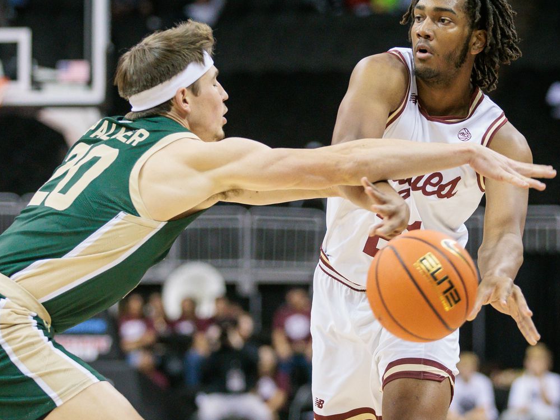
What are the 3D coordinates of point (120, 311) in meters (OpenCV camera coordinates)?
(-2.33, 1.48, 13.75)

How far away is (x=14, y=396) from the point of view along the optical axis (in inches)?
143

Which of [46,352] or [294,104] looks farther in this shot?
[294,104]

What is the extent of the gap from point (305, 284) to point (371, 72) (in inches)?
409

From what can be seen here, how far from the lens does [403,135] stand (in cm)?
482

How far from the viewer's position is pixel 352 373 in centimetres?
493

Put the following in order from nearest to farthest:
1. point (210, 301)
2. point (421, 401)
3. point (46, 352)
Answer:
1. point (46, 352)
2. point (421, 401)
3. point (210, 301)

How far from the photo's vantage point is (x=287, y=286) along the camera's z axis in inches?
592

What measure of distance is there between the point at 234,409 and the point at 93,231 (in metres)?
8.42

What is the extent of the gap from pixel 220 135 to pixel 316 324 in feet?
4.14

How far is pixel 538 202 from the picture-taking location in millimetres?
16303

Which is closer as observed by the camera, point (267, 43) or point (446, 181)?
point (446, 181)

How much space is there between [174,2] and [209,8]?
2.63 ft

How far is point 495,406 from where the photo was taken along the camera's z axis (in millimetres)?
12229

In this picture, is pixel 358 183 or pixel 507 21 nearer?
pixel 358 183

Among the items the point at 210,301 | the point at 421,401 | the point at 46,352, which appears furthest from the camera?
the point at 210,301

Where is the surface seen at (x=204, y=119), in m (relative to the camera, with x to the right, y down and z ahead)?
(-0.34, -0.41, 4.27)

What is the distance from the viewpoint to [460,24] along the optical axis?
471 cm

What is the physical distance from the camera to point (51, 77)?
38.6 feet

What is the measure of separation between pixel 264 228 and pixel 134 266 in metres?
11.2

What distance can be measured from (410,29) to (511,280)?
1505mm

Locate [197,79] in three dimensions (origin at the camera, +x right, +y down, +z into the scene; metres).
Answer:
(-0.37, -0.58, 4.19)

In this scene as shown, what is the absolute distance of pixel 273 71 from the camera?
1732 cm
